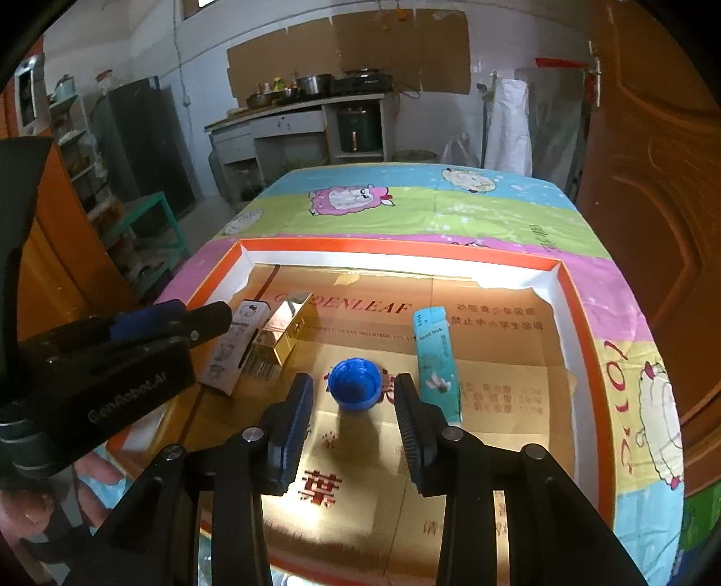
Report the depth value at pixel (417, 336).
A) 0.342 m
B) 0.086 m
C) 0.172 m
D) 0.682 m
C
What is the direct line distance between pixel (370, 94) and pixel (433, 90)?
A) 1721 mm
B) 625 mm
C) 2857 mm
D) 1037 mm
B
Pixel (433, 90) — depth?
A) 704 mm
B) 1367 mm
B
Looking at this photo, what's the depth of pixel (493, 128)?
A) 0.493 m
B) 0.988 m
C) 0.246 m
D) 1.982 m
B
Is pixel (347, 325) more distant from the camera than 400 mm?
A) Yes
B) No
B
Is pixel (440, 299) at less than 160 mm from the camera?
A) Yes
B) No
B
